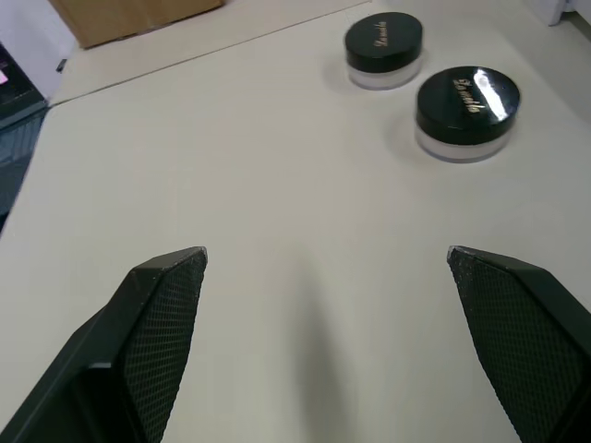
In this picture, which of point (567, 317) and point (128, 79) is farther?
point (128, 79)

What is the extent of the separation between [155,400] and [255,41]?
1.064 feet

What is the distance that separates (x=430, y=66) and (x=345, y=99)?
0.203 ft

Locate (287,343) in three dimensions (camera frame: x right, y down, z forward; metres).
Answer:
(-0.002, 0.057, 0.163)

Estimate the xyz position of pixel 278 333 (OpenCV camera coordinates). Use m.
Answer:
(-0.006, 0.053, 0.166)

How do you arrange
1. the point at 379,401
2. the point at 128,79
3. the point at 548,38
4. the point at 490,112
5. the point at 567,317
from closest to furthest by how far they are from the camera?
the point at 567,317
the point at 379,401
the point at 490,112
the point at 548,38
the point at 128,79

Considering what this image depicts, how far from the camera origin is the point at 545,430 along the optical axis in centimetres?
6.3

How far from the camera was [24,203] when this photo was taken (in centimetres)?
28.1

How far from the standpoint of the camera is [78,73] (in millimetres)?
393

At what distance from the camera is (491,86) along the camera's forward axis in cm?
18.9

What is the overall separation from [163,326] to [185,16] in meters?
0.39

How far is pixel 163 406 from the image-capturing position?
69 millimetres

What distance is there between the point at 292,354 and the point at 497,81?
17.4 centimetres

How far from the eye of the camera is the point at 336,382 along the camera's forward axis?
5.84 inches

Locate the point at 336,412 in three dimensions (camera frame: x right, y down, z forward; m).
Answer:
(0.018, 0.077, 0.142)

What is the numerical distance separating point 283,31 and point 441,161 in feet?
0.67

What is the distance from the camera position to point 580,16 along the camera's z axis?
23.7 cm

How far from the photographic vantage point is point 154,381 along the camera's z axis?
0.07 metres

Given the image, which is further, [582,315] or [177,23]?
[177,23]

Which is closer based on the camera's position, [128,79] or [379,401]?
[379,401]

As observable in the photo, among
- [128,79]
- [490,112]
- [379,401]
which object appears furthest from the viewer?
[128,79]

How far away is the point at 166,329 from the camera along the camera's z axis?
0.07 m

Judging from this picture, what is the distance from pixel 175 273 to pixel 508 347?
72 millimetres
